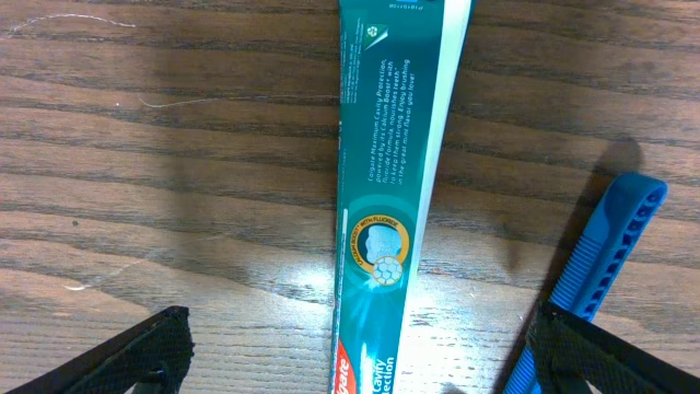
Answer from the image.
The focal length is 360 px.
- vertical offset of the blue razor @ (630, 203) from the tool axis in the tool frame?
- Up by 1.2 in.
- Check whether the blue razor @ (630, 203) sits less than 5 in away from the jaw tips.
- Yes.
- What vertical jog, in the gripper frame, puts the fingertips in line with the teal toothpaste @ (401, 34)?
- Up by 2.8 in.
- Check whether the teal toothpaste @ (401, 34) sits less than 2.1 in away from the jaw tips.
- No.
